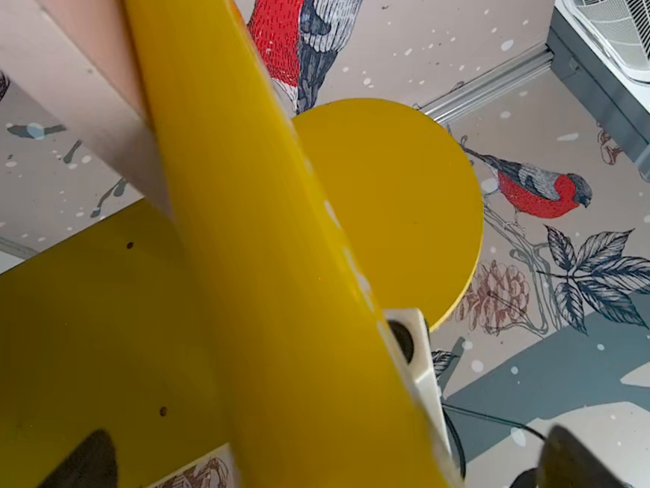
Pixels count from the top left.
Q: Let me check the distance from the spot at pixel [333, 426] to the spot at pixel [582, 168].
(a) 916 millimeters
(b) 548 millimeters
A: a
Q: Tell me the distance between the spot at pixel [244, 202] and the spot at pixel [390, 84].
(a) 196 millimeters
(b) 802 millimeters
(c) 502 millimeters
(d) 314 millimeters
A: b
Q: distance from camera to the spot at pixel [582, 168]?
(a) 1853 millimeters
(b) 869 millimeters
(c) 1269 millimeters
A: b
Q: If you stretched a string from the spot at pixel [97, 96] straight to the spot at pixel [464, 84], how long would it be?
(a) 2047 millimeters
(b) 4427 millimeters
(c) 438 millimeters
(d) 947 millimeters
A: d
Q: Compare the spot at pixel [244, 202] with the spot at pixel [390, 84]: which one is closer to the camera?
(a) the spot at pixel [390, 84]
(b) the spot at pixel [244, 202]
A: b
